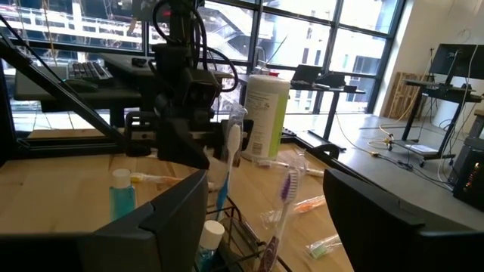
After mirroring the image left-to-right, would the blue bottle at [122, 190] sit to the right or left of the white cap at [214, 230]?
Right

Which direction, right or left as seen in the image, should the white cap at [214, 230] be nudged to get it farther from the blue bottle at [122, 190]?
Right

